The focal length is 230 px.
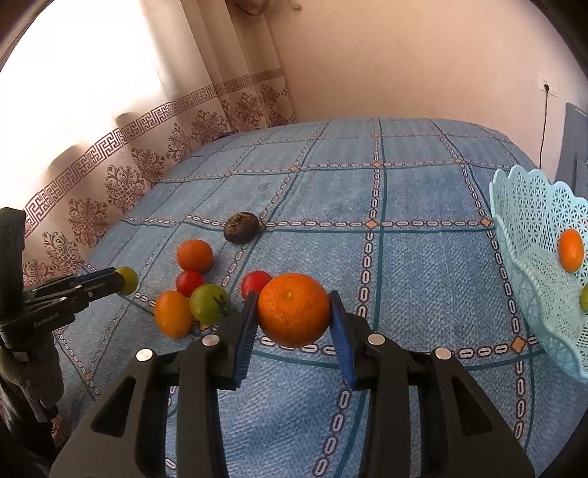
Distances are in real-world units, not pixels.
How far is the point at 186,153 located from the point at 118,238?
0.360 metres

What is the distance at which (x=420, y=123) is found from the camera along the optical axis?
1.271ft

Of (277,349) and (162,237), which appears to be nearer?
(277,349)

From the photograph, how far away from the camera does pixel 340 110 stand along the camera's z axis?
1022 millimetres

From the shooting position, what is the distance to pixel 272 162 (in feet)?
1.226

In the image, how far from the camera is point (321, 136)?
42.1 centimetres

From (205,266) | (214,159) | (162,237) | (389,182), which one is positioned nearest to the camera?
(205,266)

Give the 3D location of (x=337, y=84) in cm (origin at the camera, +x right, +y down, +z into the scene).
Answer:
(23.1, -79.3, 92.3)

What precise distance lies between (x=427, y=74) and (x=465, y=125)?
687 mm

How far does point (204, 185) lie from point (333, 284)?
0.305 meters

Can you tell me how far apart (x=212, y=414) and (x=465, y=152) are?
0.407m

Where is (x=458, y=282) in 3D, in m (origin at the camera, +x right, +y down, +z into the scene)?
(0.131, 0.032, 0.140)

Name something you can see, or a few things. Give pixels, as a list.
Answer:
- pale blue lattice basket (529, 235)
- orange fruit (571, 249)

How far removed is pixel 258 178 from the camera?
0.344m

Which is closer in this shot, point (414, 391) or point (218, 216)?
point (414, 391)

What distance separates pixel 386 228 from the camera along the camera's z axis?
0.673 feet

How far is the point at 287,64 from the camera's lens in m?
0.917

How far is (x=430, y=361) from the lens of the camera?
0.063 meters
